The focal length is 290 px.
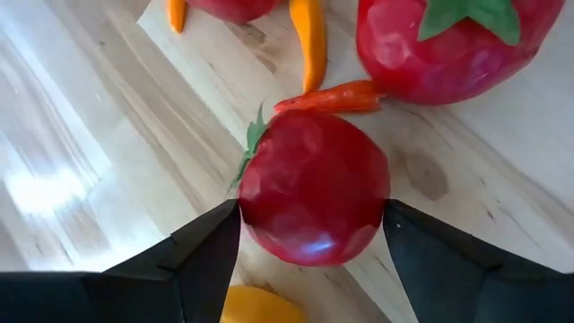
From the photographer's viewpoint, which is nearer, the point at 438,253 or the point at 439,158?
the point at 438,253

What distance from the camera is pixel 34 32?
0.241 m

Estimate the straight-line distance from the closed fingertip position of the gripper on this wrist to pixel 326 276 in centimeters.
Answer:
6.9

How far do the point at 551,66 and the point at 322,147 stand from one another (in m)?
0.112

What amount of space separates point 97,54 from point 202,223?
20.6 cm

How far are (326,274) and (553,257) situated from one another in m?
0.104

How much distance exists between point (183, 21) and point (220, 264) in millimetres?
167

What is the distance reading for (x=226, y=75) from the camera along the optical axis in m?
0.179

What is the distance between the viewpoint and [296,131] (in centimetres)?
10.3

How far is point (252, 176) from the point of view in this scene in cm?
10.2

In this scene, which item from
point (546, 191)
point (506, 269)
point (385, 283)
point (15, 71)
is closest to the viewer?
point (506, 269)

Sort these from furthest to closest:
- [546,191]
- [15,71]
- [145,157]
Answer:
[15,71], [145,157], [546,191]

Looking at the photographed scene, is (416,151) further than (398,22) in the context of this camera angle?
Yes

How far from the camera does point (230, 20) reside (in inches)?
6.03

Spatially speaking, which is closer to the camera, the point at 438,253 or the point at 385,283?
the point at 438,253

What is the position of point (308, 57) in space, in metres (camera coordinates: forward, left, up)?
(0.152, -0.010, 0.055)

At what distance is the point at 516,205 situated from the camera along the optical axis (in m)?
0.130

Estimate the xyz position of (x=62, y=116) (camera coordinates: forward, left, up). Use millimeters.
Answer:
(232, 183, 39)

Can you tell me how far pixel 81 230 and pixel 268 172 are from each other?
0.690 ft

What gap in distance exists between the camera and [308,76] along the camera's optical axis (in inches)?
6.08

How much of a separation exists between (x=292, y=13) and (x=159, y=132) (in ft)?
0.384

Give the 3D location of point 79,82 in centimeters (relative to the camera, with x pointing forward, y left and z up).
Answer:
(22.5, 16.4, 6.3)

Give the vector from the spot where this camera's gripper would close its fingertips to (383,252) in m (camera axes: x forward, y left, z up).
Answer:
(0.041, -0.039, -0.027)

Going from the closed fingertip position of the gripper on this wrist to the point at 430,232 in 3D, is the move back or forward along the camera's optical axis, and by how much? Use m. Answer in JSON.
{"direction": "back", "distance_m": 0.032}

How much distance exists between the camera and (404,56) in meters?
0.094

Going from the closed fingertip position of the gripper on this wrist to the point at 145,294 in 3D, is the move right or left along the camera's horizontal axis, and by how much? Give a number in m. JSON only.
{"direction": "left", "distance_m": 0.034}

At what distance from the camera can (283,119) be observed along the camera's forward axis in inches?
4.26
